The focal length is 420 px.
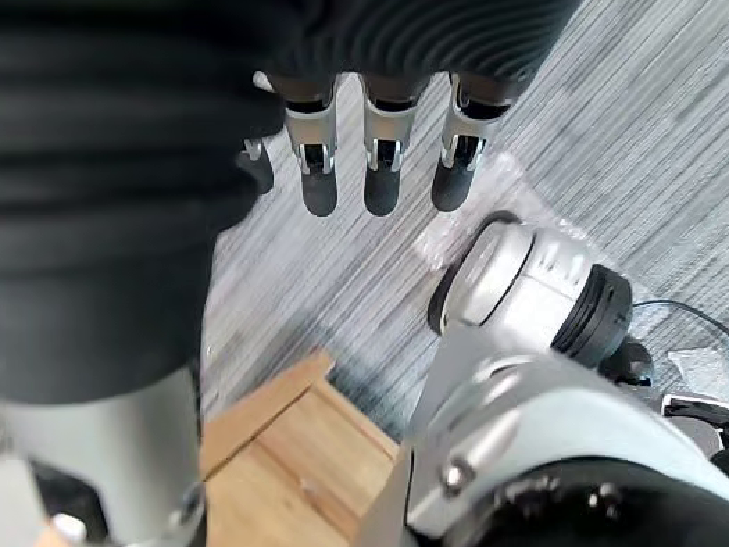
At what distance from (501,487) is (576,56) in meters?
0.67

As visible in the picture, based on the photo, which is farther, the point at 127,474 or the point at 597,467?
the point at 597,467

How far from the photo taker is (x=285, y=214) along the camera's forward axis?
70.2 cm

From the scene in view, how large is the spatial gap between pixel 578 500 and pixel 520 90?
0.345 feet

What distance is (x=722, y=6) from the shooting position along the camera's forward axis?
0.58 meters

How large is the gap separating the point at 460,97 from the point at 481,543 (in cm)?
12.2

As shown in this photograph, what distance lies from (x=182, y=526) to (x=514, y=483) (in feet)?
0.24

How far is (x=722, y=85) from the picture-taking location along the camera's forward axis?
1.930 ft

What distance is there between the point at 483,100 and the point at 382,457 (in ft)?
1.81

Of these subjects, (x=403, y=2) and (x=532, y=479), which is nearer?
(x=403, y=2)

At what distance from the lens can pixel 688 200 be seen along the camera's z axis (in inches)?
23.99

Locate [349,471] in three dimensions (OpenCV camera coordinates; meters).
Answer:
(-0.019, 0.248, 0.510)

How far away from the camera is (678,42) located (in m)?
0.59

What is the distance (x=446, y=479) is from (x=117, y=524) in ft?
0.26

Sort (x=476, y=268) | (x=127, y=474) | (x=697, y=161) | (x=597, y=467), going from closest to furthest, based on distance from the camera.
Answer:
1. (x=127, y=474)
2. (x=597, y=467)
3. (x=476, y=268)
4. (x=697, y=161)

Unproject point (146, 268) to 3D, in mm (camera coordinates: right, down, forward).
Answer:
(-28, -1, 53)

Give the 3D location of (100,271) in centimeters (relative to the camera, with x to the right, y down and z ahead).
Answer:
(-3.1, 0.0, 4.9)

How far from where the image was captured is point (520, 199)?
64.2 cm

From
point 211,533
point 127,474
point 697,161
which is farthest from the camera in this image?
point 697,161

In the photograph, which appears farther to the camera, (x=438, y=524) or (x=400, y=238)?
(x=400, y=238)

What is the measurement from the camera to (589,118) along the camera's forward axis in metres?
0.62

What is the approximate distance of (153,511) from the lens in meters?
0.06

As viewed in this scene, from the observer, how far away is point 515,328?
375 mm
